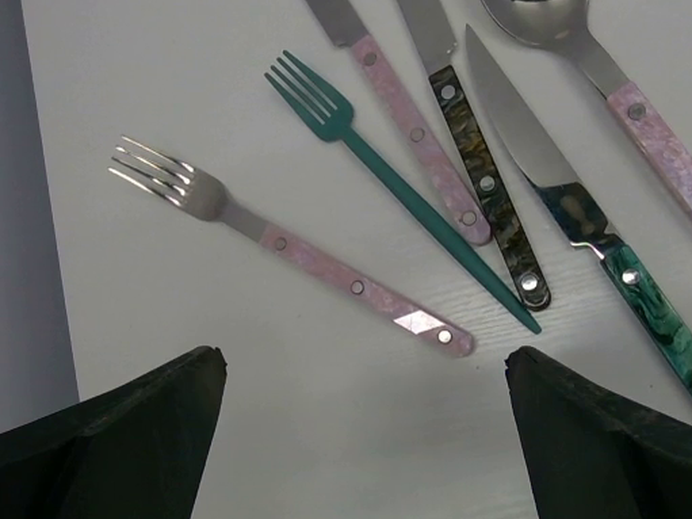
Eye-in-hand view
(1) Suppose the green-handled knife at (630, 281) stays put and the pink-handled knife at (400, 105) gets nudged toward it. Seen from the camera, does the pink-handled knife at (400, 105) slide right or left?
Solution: right
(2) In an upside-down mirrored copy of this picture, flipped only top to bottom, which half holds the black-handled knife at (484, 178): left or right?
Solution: right
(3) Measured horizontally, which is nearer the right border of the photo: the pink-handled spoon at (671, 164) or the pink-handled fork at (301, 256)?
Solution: the pink-handled spoon
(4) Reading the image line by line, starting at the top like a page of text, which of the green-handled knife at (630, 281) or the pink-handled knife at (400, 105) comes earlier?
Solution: the pink-handled knife
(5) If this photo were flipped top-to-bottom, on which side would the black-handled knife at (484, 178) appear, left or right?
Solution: right
